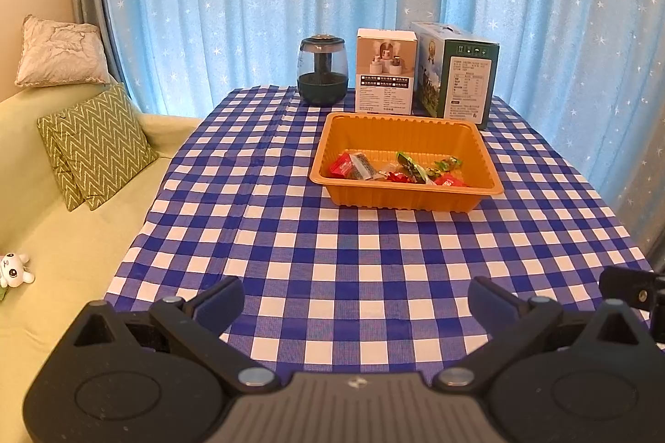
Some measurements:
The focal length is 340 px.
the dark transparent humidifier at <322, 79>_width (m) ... 0.124
